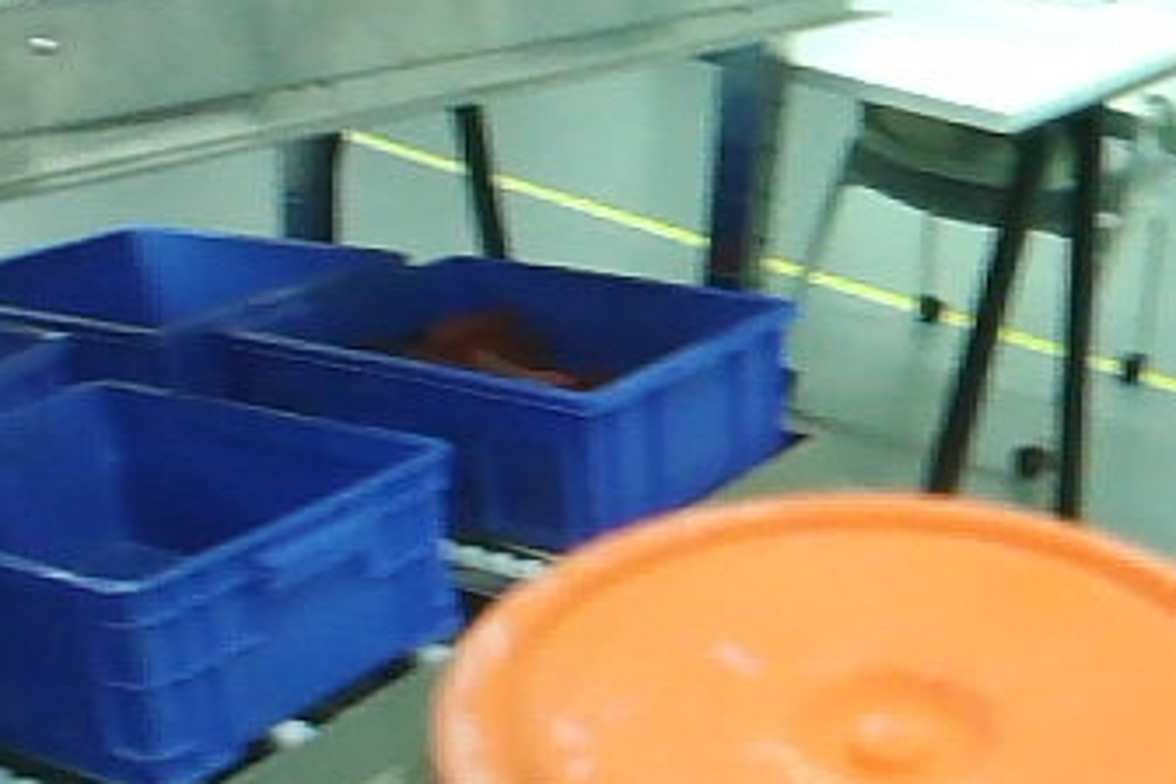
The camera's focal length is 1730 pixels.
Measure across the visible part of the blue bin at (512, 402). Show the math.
Real size ≈ 56.7 cm
Edge pixels: (225, 363), (780, 439)
Size in pixels = √((780 − 225)² + (439 − 363)²) = 560 px
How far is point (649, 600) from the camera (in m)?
0.094
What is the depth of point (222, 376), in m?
1.652
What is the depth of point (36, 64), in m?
0.907
